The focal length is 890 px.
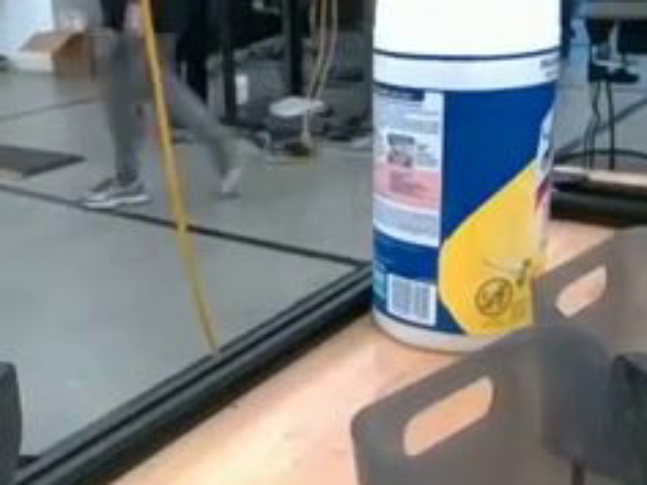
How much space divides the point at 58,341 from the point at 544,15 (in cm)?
203.7

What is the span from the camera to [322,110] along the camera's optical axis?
13.715 feet

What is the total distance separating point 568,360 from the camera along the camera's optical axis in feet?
1.26

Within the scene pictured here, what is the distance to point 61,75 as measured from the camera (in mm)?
5444

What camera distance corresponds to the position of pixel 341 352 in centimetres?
53.8

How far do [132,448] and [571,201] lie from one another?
44.3 centimetres

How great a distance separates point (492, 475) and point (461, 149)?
187 millimetres

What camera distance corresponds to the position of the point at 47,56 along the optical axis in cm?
538.9

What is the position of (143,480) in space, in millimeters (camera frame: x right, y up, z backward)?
(-87, -114, -417)

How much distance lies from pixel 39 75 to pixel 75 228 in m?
2.62

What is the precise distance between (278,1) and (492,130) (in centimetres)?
378.8

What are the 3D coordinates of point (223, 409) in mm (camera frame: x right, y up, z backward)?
(-55, -90, -476)

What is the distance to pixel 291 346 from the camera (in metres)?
0.54

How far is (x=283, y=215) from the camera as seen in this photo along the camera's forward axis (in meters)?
3.31

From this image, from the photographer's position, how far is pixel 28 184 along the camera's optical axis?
145.46 inches

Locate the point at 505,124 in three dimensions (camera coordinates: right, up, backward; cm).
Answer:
(9.6, 6.4, -49.1)

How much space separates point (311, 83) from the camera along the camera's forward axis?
14.307 feet

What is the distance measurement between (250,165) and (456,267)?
11.567ft
